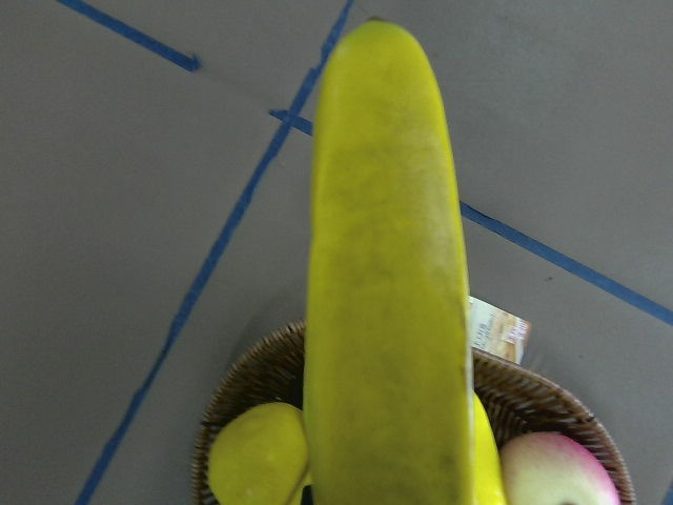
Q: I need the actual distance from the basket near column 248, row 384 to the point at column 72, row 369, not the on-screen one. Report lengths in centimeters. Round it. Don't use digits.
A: Sixteen centimetres
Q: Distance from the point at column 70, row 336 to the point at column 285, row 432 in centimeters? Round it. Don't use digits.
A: Twenty-one centimetres
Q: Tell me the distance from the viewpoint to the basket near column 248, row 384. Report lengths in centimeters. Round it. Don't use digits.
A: Thirty-six centimetres
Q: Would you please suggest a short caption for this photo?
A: Banana above a basket of fruit
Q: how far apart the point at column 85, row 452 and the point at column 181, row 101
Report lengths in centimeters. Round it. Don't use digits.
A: Thirty centimetres
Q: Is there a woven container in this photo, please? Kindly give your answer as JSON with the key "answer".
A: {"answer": "yes"}
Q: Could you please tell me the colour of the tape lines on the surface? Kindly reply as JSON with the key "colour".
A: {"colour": "blue"}
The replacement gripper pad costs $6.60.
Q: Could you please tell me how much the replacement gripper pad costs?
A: $6.60
